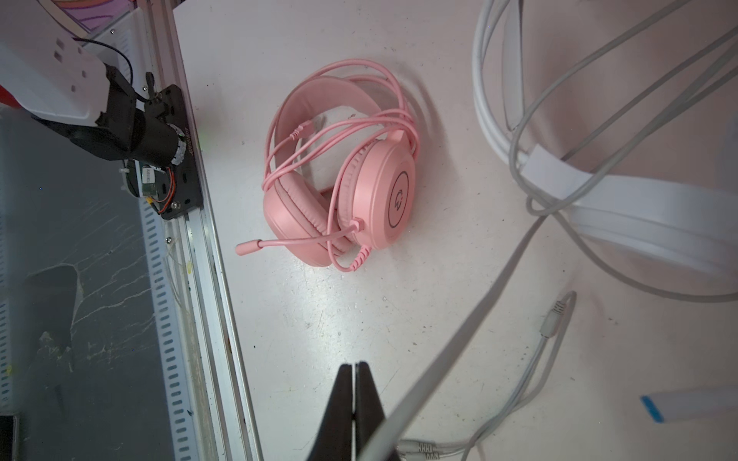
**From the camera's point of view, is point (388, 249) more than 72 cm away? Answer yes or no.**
no

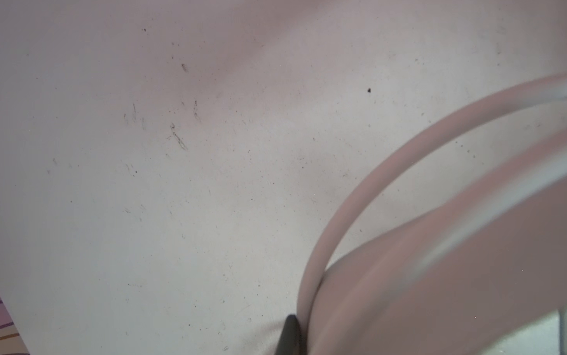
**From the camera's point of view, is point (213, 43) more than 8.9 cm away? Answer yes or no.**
yes

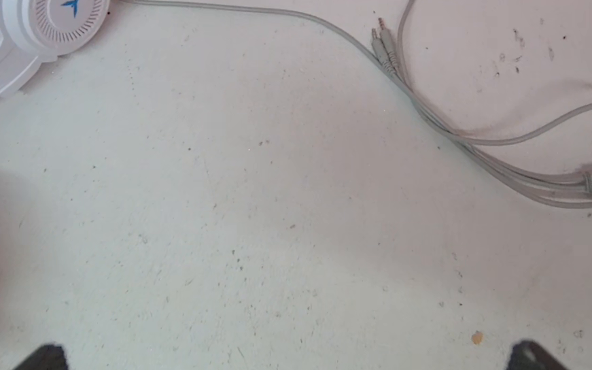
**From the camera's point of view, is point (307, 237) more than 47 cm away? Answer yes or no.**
no

